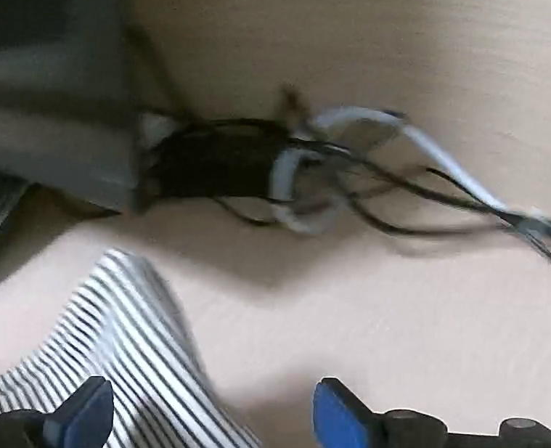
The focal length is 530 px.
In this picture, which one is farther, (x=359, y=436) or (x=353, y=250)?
(x=353, y=250)

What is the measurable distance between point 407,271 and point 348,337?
0.225ft

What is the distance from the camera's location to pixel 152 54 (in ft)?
1.611

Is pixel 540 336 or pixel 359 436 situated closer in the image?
pixel 359 436

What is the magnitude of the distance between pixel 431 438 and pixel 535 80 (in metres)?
0.326

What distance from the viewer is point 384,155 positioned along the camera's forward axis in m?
0.427

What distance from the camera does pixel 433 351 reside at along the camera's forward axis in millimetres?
295

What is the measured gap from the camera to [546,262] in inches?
13.68

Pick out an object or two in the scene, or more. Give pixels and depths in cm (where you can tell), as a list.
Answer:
- cables (351, 176)
- striped garment (133, 351)
- bare desk (424, 24): 36.3 cm

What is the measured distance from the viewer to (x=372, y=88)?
16.04 inches

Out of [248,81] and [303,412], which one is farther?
[248,81]

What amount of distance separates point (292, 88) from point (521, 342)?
0.261m

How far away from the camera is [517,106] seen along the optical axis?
359 millimetres

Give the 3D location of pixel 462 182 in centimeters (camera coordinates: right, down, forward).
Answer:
(14.0, -3.2, 40.2)

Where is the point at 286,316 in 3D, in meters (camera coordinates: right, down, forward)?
(0.007, 0.054, 0.329)

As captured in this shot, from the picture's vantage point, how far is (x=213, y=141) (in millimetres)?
460

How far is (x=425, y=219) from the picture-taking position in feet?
1.294

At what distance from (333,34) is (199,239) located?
18.2 cm
